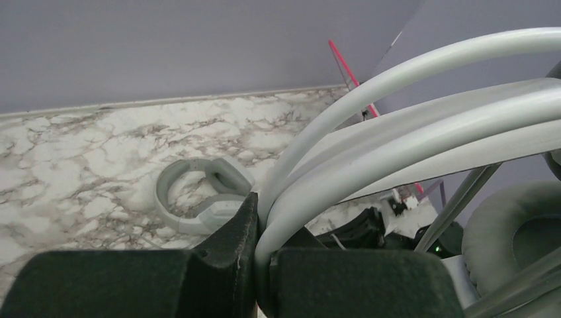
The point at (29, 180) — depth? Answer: It's about 58 cm away.
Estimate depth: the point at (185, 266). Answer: About 3 cm.
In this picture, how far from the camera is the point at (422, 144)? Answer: About 7 cm.
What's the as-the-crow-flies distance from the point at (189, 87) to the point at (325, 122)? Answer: Roughly 75 cm in a straight line.
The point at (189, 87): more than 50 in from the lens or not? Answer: no
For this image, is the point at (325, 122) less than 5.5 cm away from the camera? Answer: no
